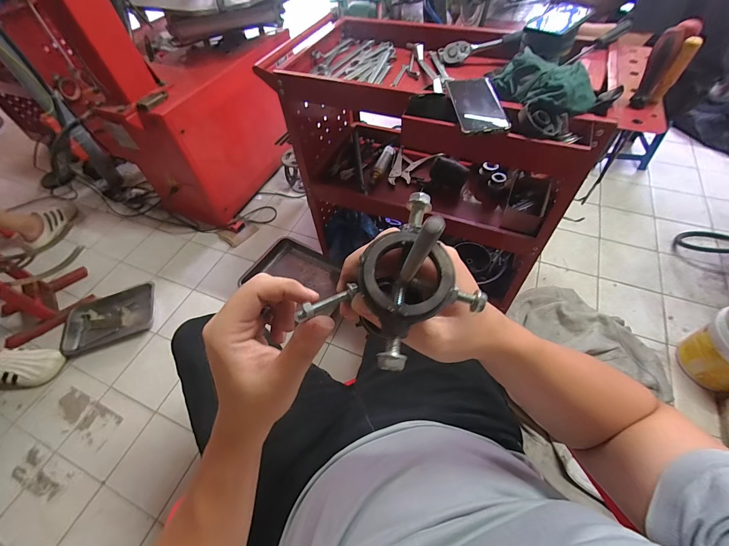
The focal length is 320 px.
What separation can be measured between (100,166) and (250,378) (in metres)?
1.799

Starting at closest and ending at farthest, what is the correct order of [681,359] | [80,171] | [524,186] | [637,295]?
[524,186] → [681,359] → [637,295] → [80,171]

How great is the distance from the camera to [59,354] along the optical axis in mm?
1017

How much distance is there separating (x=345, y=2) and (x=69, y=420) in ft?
8.809

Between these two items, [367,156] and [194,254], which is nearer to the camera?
[367,156]

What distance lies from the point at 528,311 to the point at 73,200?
1.976m

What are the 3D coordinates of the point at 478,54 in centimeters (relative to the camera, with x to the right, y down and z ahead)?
(25.7, -49.1, 71.3)

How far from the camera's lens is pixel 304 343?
0.188 meters

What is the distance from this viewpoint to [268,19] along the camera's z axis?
114.7 cm

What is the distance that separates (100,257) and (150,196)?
35.9 centimetres

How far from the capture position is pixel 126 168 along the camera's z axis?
1512 millimetres

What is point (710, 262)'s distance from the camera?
3.443 ft

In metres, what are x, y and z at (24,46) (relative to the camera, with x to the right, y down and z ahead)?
(-1.251, -0.835, 1.166)

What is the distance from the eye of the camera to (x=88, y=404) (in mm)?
970

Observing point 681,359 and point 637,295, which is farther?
point 637,295

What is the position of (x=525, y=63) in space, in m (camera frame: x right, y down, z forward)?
(0.269, -0.349, 0.529)

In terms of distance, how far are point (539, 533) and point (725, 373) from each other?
0.999m

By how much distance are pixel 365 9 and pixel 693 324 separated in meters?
2.461

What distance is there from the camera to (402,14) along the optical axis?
220.7 centimetres

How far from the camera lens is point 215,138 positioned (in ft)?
4.586

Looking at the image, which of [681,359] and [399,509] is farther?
[681,359]

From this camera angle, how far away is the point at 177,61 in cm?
122.5

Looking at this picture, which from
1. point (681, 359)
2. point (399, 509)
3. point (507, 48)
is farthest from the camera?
point (681, 359)
